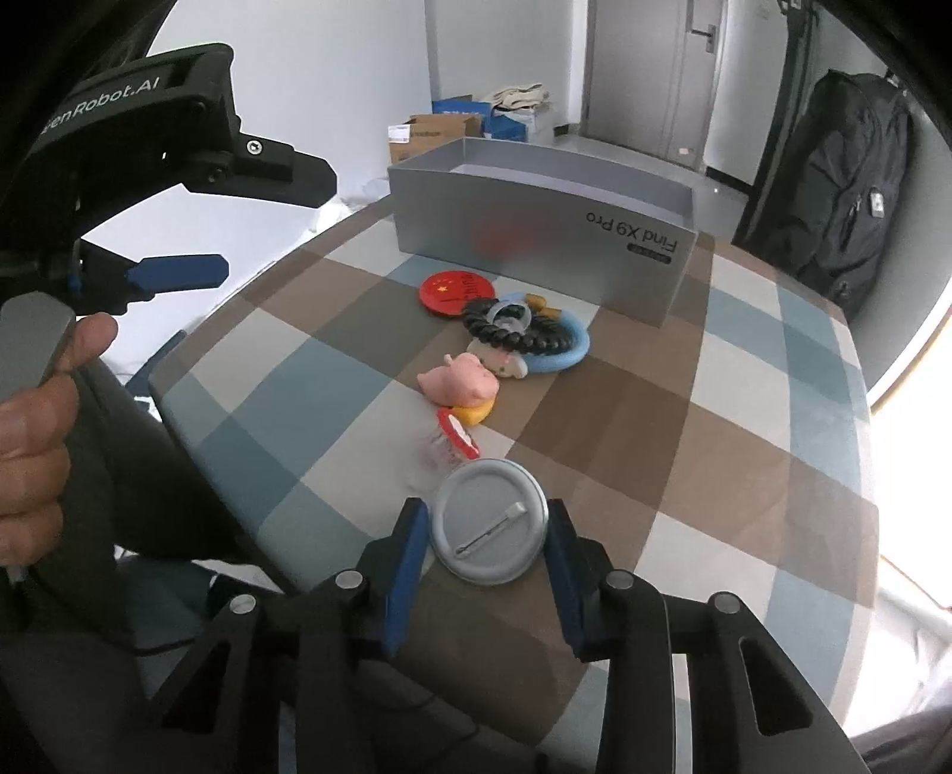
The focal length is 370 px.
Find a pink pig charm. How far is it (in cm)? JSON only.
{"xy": [461, 383], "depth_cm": 13.8}
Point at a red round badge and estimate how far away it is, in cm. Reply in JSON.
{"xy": [444, 294], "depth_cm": 19.0}
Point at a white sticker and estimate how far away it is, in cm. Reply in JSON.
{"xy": [398, 133], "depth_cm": 85.0}
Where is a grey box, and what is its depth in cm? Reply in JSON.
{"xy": [603, 232], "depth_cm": 16.0}
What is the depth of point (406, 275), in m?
0.21
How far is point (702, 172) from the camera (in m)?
1.62
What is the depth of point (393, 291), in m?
0.20
